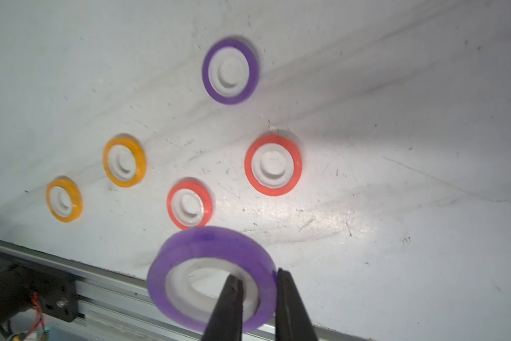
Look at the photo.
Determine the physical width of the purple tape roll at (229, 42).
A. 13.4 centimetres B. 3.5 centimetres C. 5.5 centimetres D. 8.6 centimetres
C. 5.5 centimetres
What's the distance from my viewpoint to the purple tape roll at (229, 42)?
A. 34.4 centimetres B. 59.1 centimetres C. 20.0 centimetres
C. 20.0 centimetres
